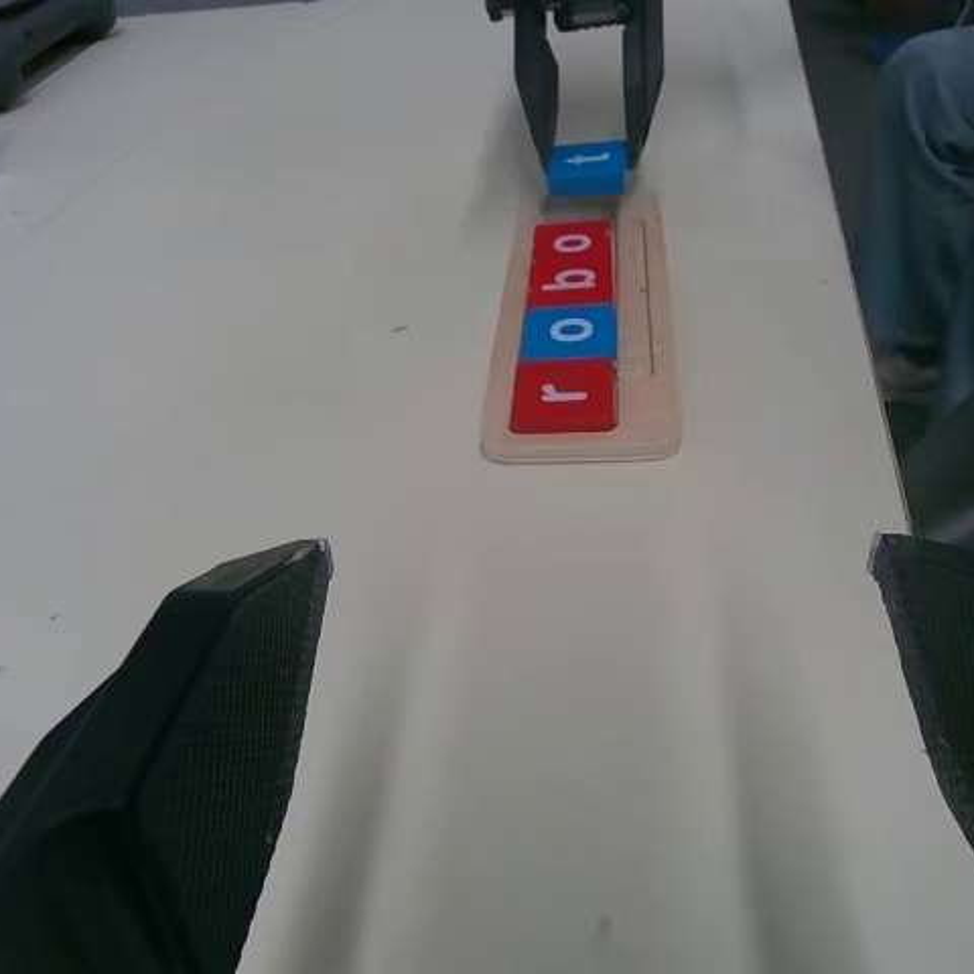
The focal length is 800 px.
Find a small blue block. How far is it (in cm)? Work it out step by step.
Pixel: (591, 167)
Edges: (548, 169), (625, 169)
Apparent size = 625 - 548 = 77 px
Actual size ≈ 3.1 cm
Depth = focal length × actual size / apparent size = 800 × 3.1 / 77 = 32.2 cm
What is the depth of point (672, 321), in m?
0.268
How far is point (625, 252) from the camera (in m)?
0.300
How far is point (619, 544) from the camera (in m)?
0.204
